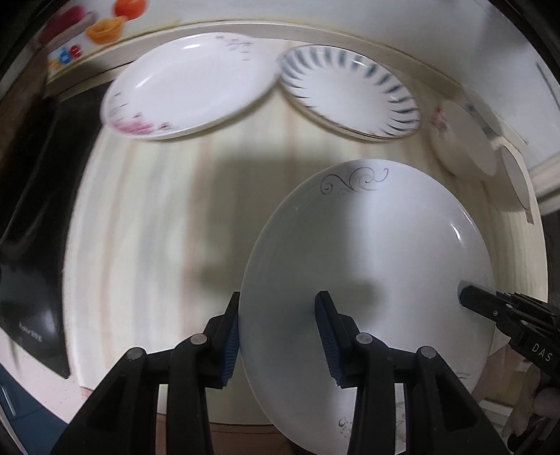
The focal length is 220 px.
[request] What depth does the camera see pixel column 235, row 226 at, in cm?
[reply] Its depth is about 19.8 cm.
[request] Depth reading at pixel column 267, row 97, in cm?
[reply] About 24.4 cm.
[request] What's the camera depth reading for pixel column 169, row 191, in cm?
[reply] 20.0 cm or so.
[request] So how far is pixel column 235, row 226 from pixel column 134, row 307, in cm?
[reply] It's about 12.8 cm.
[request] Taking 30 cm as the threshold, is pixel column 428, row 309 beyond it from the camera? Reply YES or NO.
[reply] NO.
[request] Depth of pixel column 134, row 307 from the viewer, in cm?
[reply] 16.6 cm from the camera.
